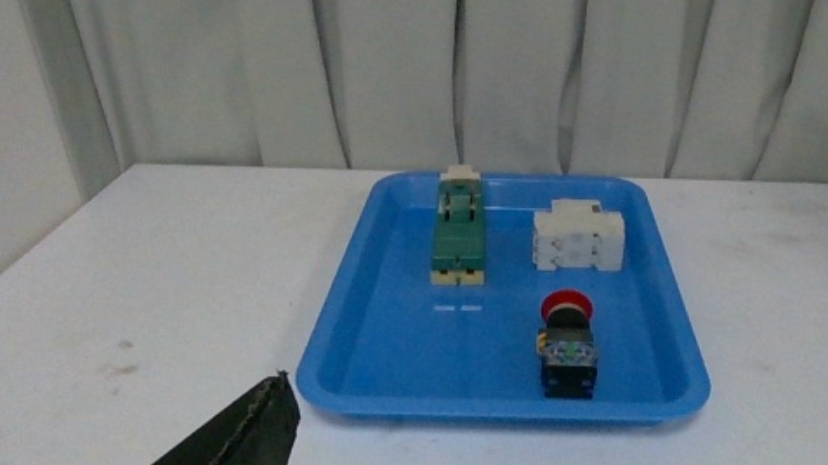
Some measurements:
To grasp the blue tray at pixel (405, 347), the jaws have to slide left.
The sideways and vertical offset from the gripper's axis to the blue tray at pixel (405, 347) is 8.0 cm to the left and 25.5 cm down.
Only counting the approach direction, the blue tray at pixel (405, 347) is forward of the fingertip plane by 32.3 cm.
